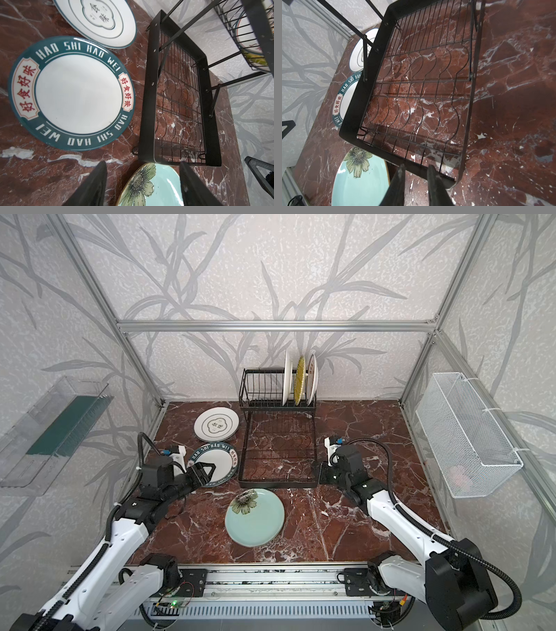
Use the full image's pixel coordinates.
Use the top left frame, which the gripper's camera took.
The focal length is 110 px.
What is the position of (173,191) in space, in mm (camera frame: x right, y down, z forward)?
(92, 205, 280)

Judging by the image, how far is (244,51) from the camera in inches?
10.50

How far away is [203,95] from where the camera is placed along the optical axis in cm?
44.3

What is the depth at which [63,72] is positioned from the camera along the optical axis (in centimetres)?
21.7

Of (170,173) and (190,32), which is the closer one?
(170,173)

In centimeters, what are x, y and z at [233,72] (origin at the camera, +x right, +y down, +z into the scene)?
(62.4, -18.2, 70.2)

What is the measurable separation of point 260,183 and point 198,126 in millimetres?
211

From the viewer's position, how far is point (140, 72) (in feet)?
1.095

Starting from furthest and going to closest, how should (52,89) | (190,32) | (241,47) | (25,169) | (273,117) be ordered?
1. (273,117)
2. (190,32)
3. (241,47)
4. (52,89)
5. (25,169)

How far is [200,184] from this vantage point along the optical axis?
6.8cm

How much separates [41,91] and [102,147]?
0.442 feet

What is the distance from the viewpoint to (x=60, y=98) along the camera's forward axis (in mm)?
206

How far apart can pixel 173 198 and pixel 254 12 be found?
1.187 feet

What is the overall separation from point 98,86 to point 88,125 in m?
0.077

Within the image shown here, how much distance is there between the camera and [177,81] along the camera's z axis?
432 mm

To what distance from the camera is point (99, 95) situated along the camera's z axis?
0.804ft

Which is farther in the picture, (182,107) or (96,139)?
(182,107)
